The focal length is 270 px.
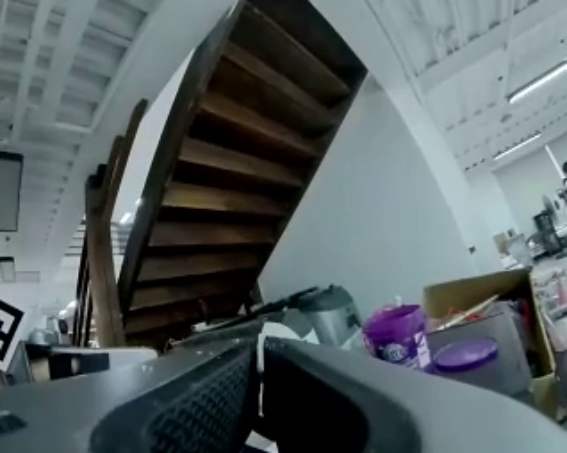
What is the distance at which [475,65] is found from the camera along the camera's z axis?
194.4 centimetres

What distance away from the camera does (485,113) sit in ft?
10.361

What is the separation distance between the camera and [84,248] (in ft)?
6.135

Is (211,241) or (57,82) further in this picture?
(211,241)

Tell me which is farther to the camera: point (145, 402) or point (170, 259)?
point (170, 259)

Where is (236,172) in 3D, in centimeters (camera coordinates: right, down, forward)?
(-28.9, -33.4, 160.5)

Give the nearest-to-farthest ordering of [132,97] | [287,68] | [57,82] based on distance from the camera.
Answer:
[57,82], [132,97], [287,68]

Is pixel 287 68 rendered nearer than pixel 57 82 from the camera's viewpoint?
No

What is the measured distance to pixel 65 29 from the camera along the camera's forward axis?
734 mm

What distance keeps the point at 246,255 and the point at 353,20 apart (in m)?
1.930

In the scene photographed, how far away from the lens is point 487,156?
12.890 ft

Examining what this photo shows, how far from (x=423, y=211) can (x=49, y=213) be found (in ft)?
11.851

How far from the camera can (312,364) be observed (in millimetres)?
88

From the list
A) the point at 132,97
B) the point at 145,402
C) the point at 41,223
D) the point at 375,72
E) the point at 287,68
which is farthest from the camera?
the point at 41,223

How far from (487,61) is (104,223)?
3.825 metres

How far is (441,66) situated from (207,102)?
219.2 cm

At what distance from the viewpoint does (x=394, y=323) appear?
2.026 feet

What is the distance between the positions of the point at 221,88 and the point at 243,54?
0.707 ft

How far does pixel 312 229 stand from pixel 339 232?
0.232m

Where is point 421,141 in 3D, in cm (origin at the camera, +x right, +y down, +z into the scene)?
(103.9, -61.6, 184.3)

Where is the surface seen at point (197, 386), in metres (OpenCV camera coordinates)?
(-0.025, 0.049, 0.073)

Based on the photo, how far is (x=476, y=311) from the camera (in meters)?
1.125

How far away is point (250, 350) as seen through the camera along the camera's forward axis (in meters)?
0.103
